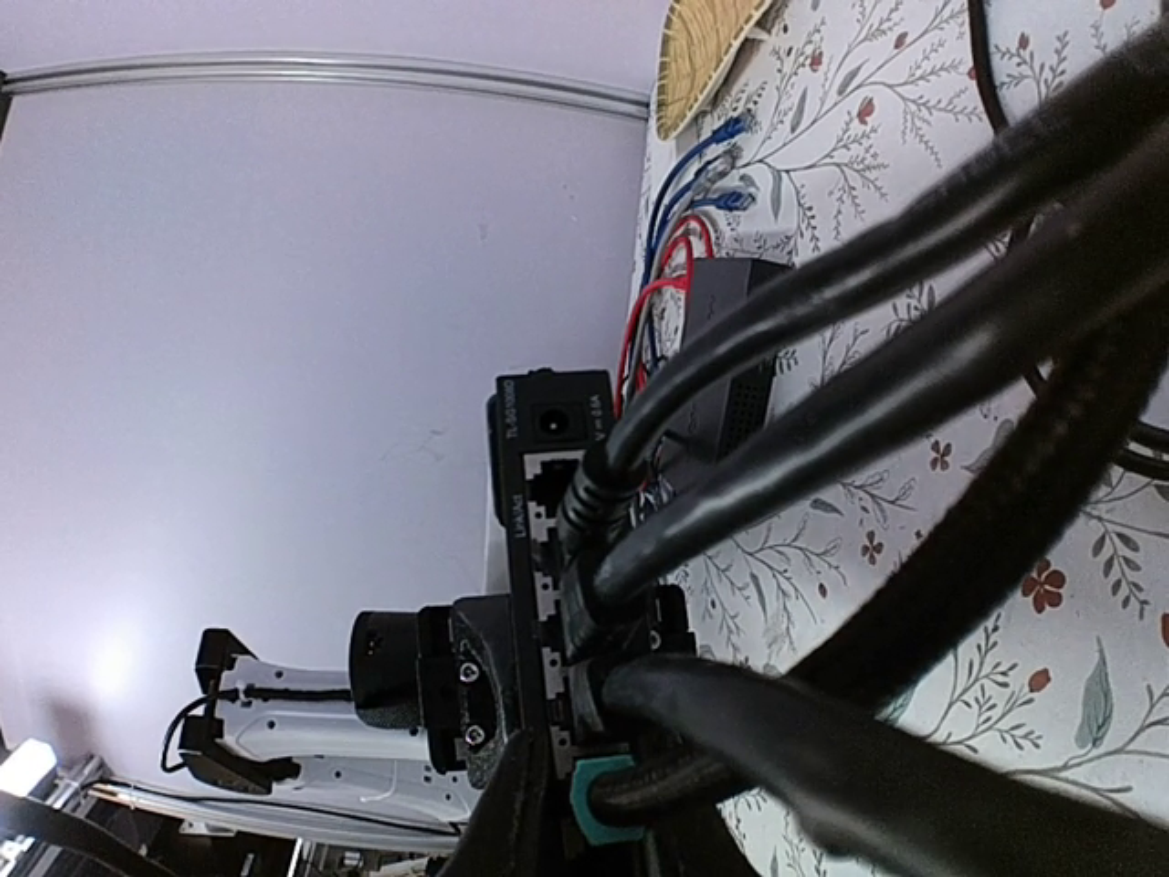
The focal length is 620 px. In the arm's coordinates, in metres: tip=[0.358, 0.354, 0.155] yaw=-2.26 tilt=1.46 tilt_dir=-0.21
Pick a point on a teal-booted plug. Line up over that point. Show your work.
Teal-booted plug: at (590, 821)
Going straight down, the gripper lands at: (1108, 685)
Gap right in the image ≈ 0.026 m, after correcting for the viewing angle (in raw pixels, the point is left of the landing spot)
Gap up in the image ≈ -0.012 m
Image right, in the arm's axes = (cos(yaw), sin(yaw)) = (cos(-2.26), sin(-2.26)) = (-0.636, -0.772)
Image up, in the arm's axes = (-sin(yaw), cos(yaw)) = (0.772, -0.636)
Move = gap right * image right + gap up * image up = 0.026 * (-0.636, -0.772) + (-0.012) * (0.772, -0.636) = (-0.026, -0.012) m
Target = tip + move = (0.358, 0.354) + (-0.026, -0.012) = (0.332, 0.342) m
Length of the move = sqrt((-0.026)^2 + (-0.012)^2) = 0.029 m
Already lined up (within 0.02 m)? 0.029 >= 0.02, so no
